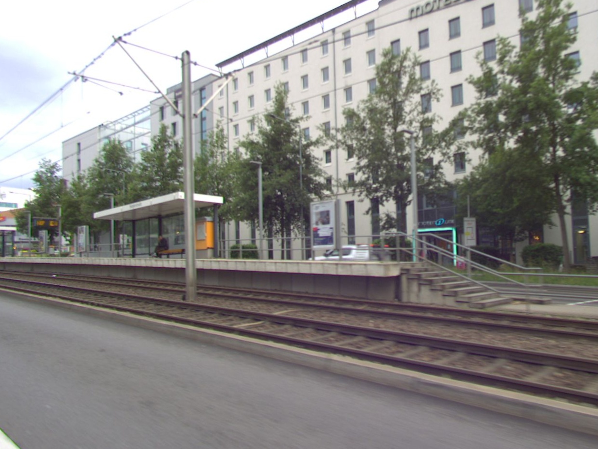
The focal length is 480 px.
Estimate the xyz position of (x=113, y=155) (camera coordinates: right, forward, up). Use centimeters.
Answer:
(-2372, 6563, 862)

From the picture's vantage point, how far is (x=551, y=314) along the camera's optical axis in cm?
1033

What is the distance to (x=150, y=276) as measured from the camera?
84.8ft

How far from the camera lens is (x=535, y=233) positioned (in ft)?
101

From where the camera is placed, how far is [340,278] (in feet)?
50.8

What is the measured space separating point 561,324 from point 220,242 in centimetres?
1788

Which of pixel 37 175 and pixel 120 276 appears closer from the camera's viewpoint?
pixel 120 276

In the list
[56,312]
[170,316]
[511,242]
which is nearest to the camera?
[56,312]

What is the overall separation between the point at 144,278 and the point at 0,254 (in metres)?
37.5

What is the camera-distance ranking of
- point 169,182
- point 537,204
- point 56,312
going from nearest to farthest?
point 56,312
point 537,204
point 169,182

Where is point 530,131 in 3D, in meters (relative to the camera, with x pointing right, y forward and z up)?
(10.44, 20.72, 4.10)

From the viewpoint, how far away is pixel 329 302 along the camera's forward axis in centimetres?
1393

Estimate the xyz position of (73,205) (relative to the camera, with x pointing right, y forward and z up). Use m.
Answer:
(-31.27, 71.75, 2.53)

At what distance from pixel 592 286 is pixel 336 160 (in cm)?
2926

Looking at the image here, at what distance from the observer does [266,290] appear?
18.4 metres

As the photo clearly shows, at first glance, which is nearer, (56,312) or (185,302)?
(56,312)

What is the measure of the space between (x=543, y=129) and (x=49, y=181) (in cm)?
7957

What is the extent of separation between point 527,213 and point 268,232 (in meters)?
23.8

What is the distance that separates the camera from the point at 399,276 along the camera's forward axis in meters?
13.8

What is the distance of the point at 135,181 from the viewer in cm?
5452

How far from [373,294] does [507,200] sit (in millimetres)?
15980

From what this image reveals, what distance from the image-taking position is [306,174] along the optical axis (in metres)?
37.0

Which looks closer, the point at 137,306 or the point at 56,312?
the point at 56,312
